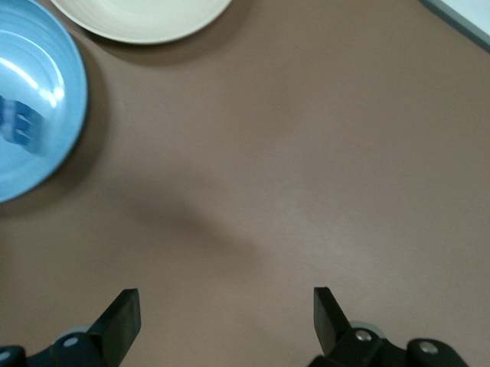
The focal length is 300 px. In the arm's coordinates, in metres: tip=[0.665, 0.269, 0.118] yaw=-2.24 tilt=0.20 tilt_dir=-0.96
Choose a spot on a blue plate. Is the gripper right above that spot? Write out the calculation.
Blue plate: at (43, 78)
Going straight down, the gripper lands at: (227, 256)
Error right in the picture ~ -0.171 m
Error up in the picture ~ 0.172 m
Picture right, in the arm's axes = (cos(yaw), sin(yaw)) = (cos(-2.24), sin(-2.24)) = (-0.620, -0.784)
Picture up, in the arm's axes = (-sin(yaw), cos(yaw)) = (0.784, -0.620)
Move = error right * picture right + error up * picture up = -0.171 * (-0.620, -0.784) + 0.172 * (0.784, -0.620) = (0.241, 0.027) m
Target = tip + move = (0.665, 0.269) + (0.241, 0.027) = (0.906, 0.296) m
Length of the move = sqrt(0.241**2 + 0.027**2) = 0.243 m
Lined up (within 0.02 m)? 0.243 >= 0.02, so no
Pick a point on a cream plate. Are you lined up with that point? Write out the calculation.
Cream plate: at (143, 22)
Going straight down, the gripper lands at: (227, 256)
Error right in the picture ~ -0.079 m
Error up in the picture ~ 0.229 m
Picture right, in the arm's axes = (cos(yaw), sin(yaw)) = (cos(-2.24), sin(-2.24)) = (-0.620, -0.784)
Picture up, in the arm's axes = (-sin(yaw), cos(yaw)) = (0.784, -0.620)
Move = error right * picture right + error up * picture up = -0.079 * (-0.620, -0.784) + 0.229 * (0.784, -0.620) = (0.229, -0.080) m
Target = tip + move = (0.665, 0.269) + (0.229, -0.080) = (0.894, 0.189) m
Length of the move = sqrt(0.229**2 + (-0.080)**2) = 0.243 m
Lined up (within 0.02 m)? 0.243 >= 0.02, so no
